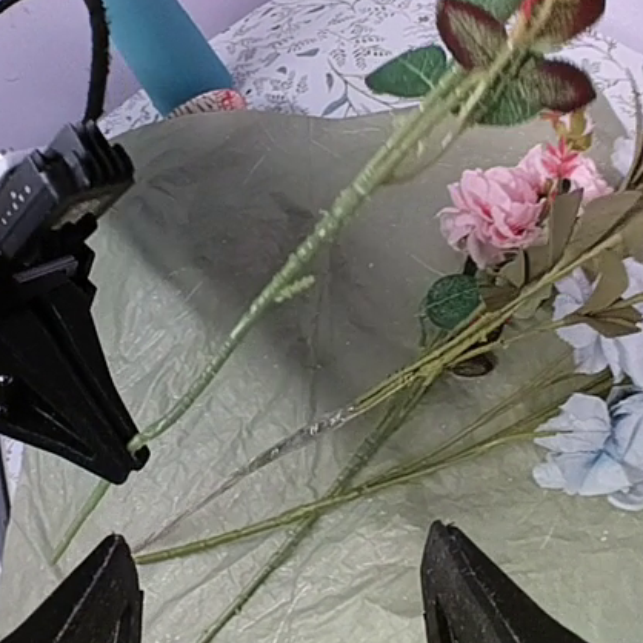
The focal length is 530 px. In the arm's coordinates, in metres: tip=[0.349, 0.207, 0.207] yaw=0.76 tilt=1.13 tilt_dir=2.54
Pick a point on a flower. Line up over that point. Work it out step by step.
Flower: pixel (608, 451)
Where the gripper would land: (430, 593)
Gap right in the picture ≈ 0.101 m
Gap up in the picture ≈ 0.047 m
Picture right, in the arm's axes = (cos(yaw), sin(yaw)) = (cos(0.76), sin(0.76)) = (0.725, 0.689)
Picture up, in the arm's axes = (-sin(yaw), cos(yaw)) = (-0.689, 0.725)
Move = gap right × picture right + gap up × picture up = 0.101 × (0.725, 0.689) + 0.047 × (-0.689, 0.725) = (0.041, 0.104) m
Target = tip + move = (0.349, 0.207) + (0.041, 0.104) = (0.390, 0.311) m
Length of the move = √(0.041² + 0.104²) = 0.112 m
Already lined up (within 0.02 m)? 0.112 ≥ 0.02, so no
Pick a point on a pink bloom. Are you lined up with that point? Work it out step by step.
Pink bloom: pixel (496, 213)
Where the gripper would land: (430, 593)
Gap right in the picture ≈ 0.079 m
Gap up in the picture ≈ 0.187 m
Picture right, in the arm's axes = (cos(yaw), sin(yaw)) = (cos(0.76), sin(0.76)) = (0.725, 0.689)
Picture up, in the arm's axes = (-sin(yaw), cos(yaw)) = (-0.689, 0.725)
Move = gap right × picture right + gap up × picture up = 0.079 × (0.725, 0.689) + 0.187 × (-0.689, 0.725) = (-0.072, 0.190) m
Target = tip + move = (0.349, 0.207) + (-0.072, 0.190) = (0.277, 0.397) m
Length of the move = √((-0.072)² + 0.190²) = 0.203 m
Lined up (within 0.02 m)? 0.203 ≥ 0.02, so no
